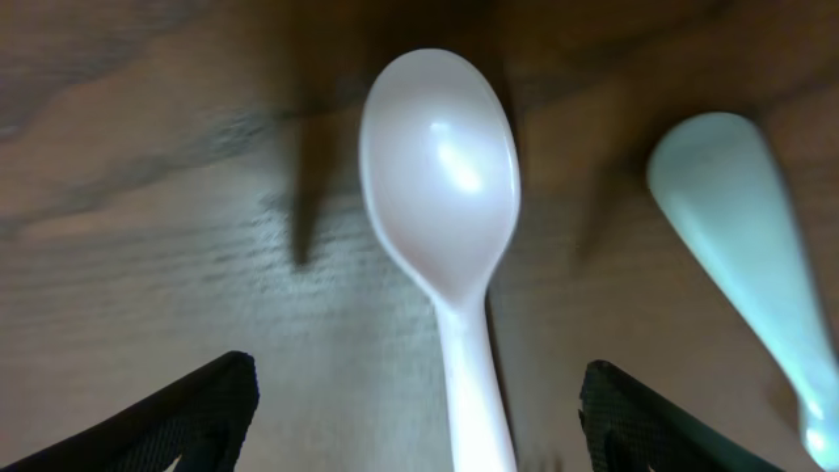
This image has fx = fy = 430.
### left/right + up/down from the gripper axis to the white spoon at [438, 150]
Right: 5 mm, up: 51 mm.

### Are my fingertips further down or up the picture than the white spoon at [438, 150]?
Down.

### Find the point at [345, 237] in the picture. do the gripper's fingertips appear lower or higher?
Lower.

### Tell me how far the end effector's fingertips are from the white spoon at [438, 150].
53 mm.

